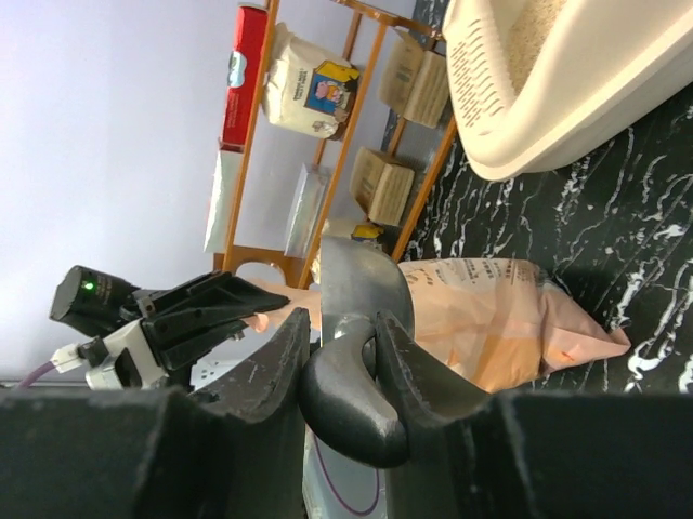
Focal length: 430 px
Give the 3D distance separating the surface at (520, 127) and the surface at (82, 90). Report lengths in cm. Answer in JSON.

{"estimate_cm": 77.2}

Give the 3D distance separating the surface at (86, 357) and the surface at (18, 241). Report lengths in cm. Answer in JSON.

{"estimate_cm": 64.1}

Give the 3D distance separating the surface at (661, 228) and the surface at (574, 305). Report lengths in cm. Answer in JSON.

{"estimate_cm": 9.3}

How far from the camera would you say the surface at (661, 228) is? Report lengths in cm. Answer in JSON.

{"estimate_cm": 34.1}

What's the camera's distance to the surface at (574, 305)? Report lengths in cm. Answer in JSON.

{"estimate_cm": 38.6}

